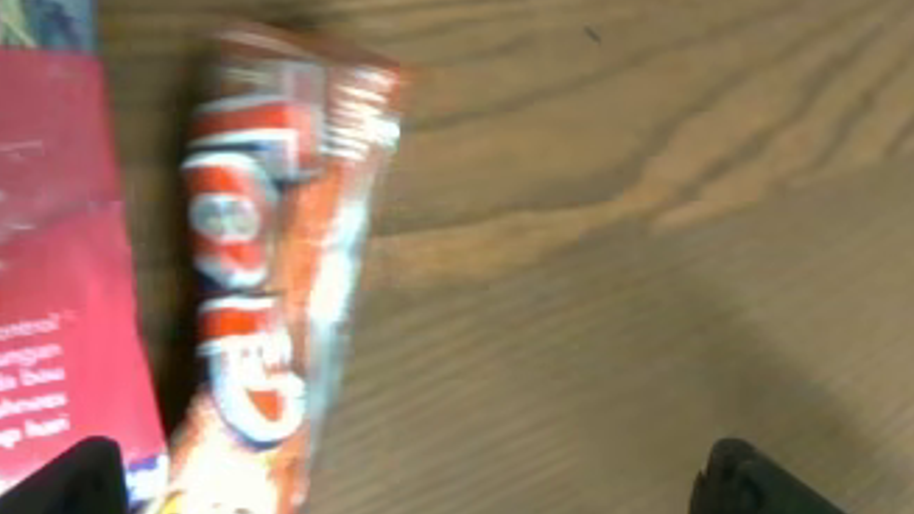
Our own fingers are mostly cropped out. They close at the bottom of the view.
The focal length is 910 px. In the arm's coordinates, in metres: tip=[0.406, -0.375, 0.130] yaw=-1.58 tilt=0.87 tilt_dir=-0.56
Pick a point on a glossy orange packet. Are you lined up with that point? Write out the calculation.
Glossy orange packet: at (297, 115)
Going straight down, the gripper lands at: (161, 452)
Gap right in the picture ≈ 0.032 m
Gap up in the picture ≈ 0.074 m
Picture right, in the arm's axes = (cos(yaw), sin(yaw)) = (cos(-1.58), sin(-1.58)) = (-0.009, -1.000)
Picture up, in the arm's axes = (-sin(yaw), cos(yaw)) = (1.000, -0.009)
Move = gap right × picture right + gap up × picture up = 0.032 × (-0.009, -1.000) + 0.074 × (1.000, -0.009) = (0.074, -0.033) m
Goal = tip + move = (0.406, -0.375) + (0.074, -0.033) = (0.480, -0.408) m
Length of the move = √(0.074² + (-0.033)²) = 0.081 m
Lined up (within 0.02 m)? 0.081 ≥ 0.02, so no
